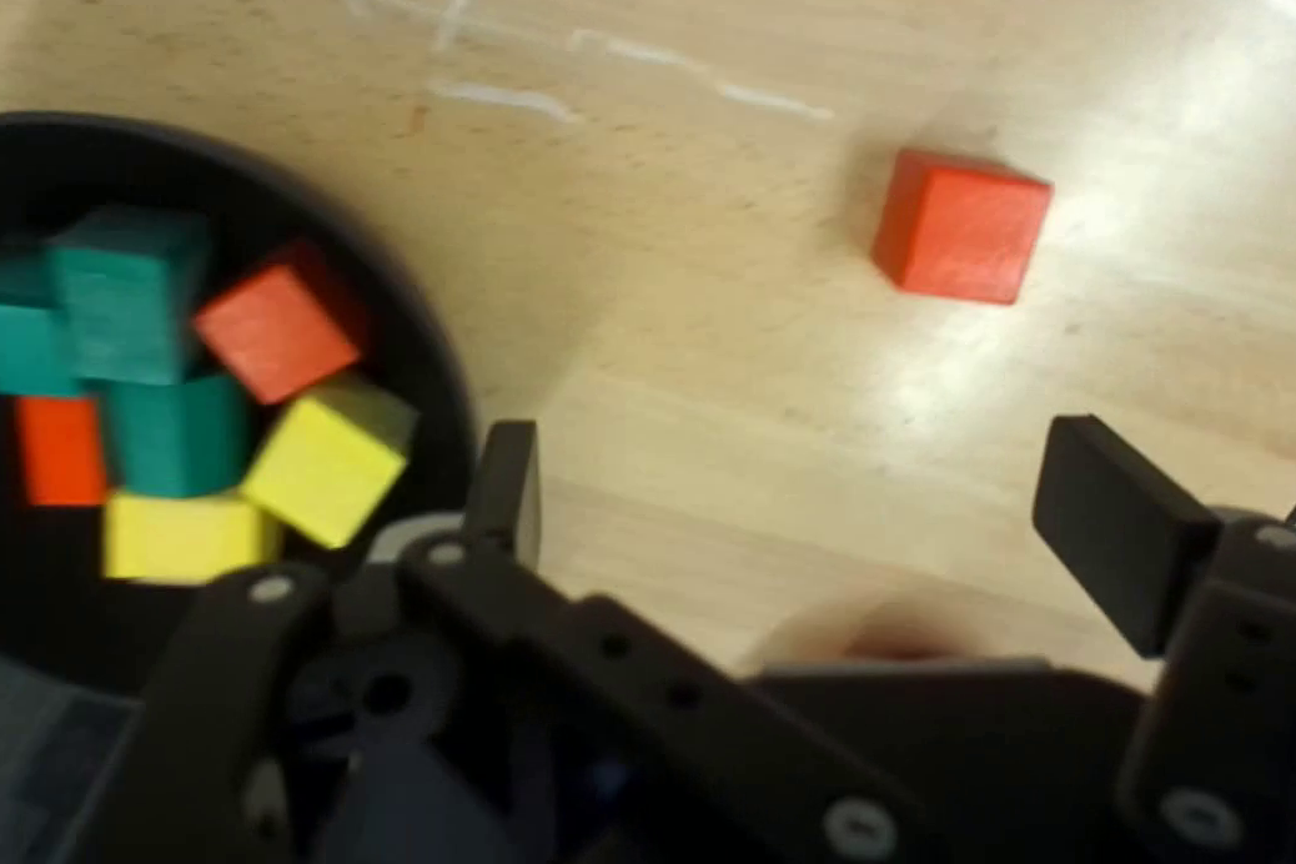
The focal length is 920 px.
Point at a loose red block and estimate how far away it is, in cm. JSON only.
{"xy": [959, 235], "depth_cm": 26.2}
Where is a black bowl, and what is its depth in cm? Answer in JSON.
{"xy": [9, 566], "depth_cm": 27.7}
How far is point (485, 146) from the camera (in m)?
0.275
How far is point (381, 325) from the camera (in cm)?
27.9
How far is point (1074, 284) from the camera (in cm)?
29.8
